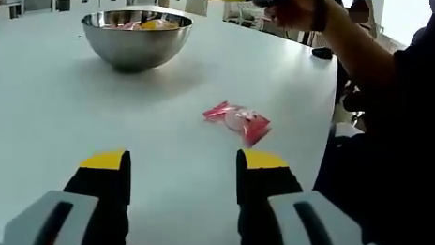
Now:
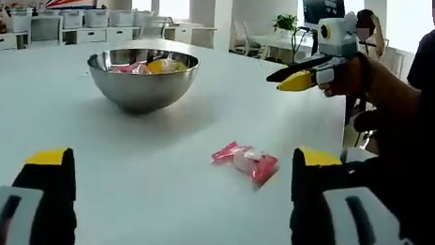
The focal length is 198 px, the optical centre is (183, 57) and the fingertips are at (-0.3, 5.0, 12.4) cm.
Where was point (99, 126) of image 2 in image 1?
[93, 86]
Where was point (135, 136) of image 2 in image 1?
[128, 93]
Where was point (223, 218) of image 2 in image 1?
[215, 175]
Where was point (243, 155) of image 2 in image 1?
[235, 113]
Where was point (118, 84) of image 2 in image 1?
[112, 40]
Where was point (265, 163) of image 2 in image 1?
[257, 123]
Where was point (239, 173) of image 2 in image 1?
[231, 131]
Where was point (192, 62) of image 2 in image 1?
[186, 22]
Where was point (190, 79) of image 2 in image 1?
[183, 38]
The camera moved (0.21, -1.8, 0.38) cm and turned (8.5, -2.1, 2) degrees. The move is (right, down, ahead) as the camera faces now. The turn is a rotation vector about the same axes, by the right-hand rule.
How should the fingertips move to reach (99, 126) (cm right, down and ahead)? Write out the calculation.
In image 1: (93, 86)
Lens distortion: too large to triangulate
Depth ≈ 27.7 cm
Right of the camera ≈ -13.1 cm
Down from the camera ≈ 10.8 cm
From the fingertips = (right, down, depth) − fingertips = (-13.1, 10.8, 27.7) − (-0.3, 5.0, 12.4) = (-12.8, 5.8, 15.3) cm
If I closed now, would that point be between the fingertips? no
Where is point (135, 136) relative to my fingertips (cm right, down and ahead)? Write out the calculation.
In image 1: (128, 93)
Lens distortion: too large to triangulate
Depth ≈ 26.2 cm
Right of the camera ≈ -6.9 cm
Down from the camera ≈ 11.4 cm
From the fingertips = (right, down, depth) − fingertips = (-6.9, 11.4, 26.2) − (-0.3, 5.0, 12.4) = (-6.6, 6.4, 13.8) cm
If I closed now, would that point be between the fingertips? no
